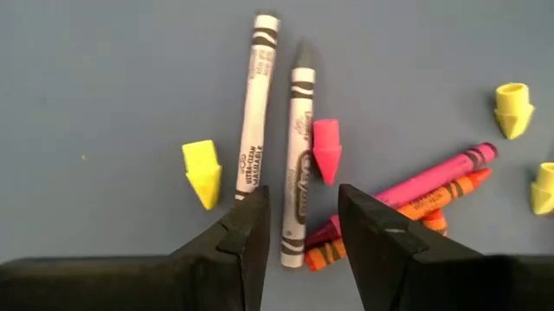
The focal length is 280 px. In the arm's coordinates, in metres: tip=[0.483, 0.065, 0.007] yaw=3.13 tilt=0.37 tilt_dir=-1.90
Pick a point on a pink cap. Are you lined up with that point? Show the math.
Pink cap: at (326, 149)
Going straight down, the gripper lands at: (303, 202)
Offset right in the picture ≈ 0.008 m
Offset up in the picture ≈ 0.020 m
Picture right, in the arm's axes = (cos(yaw), sin(yaw)) = (cos(3.13), sin(3.13)) = (-1.000, 0.012)
Picture up, in the arm's axes = (-sin(yaw), cos(yaw)) = (-0.012, -1.000)
Move = offset right × picture right + offset up × picture up = 0.008 × (-1.000, 0.012) + 0.020 × (-0.012, -1.000) = (-0.008, -0.020) m
New position = tip + move = (0.483, 0.065) + (-0.008, -0.020) = (0.475, 0.045) m
Distance to move = √((-0.008)² + (-0.020)²) = 0.022 m
Lined up (within 0.02 m)? 0.022 ≥ 0.02, so no
